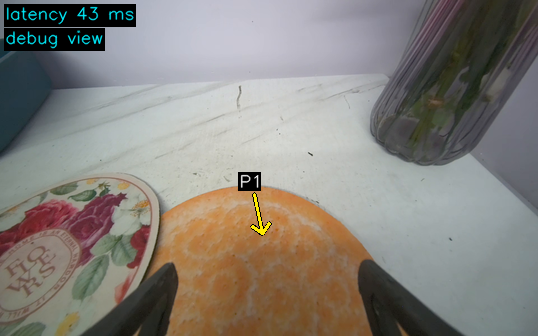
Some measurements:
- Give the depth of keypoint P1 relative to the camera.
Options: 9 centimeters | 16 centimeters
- 16 centimeters
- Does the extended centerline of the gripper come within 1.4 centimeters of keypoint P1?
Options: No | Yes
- No
